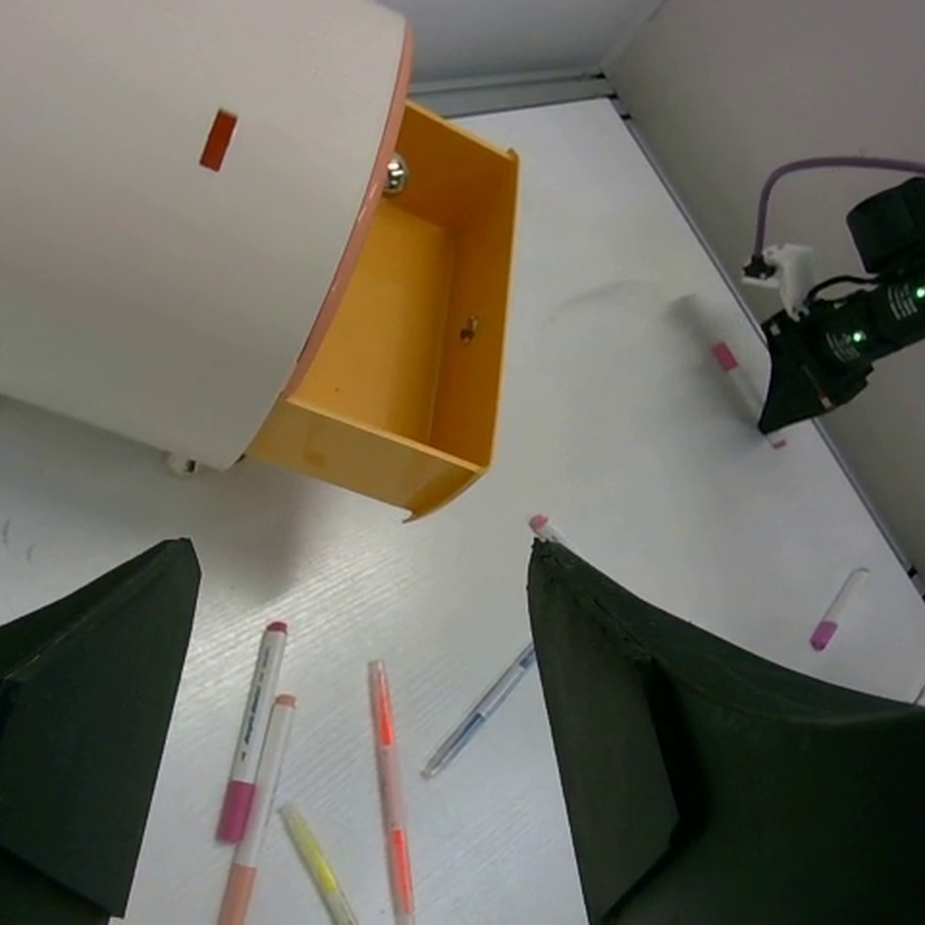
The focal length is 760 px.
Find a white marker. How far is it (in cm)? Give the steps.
Location: (241, 785)
Edge pixels: (229, 840), (278, 622)
Size in the image = sqrt((278 - 229)^2 + (840 - 622)^2) = 223 px
Real size: about 12.1 cm
Distance = focal length * real size / size in the image = 760 * 12.1 / 223 = 41.2 cm
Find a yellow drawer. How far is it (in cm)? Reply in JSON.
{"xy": [405, 365], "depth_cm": 44.9}
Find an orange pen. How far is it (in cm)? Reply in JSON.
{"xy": [384, 717], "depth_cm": 47.1}
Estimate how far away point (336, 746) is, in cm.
45.5
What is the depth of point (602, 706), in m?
0.100
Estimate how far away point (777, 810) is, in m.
0.056
